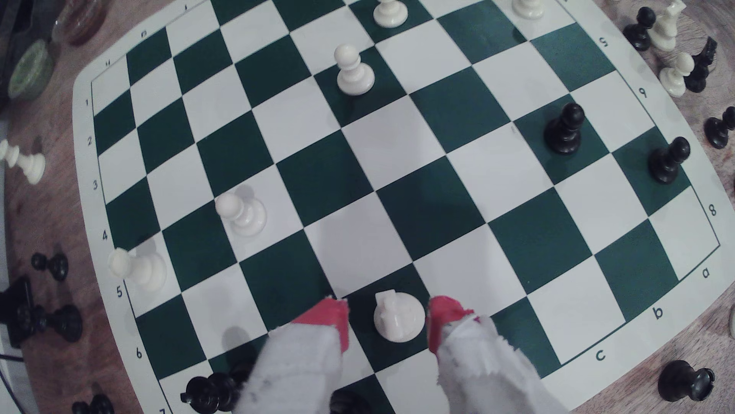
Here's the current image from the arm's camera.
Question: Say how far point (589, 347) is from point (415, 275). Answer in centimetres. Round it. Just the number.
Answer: 9

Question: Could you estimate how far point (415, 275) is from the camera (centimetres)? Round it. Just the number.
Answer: 20

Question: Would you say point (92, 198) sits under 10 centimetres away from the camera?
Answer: no

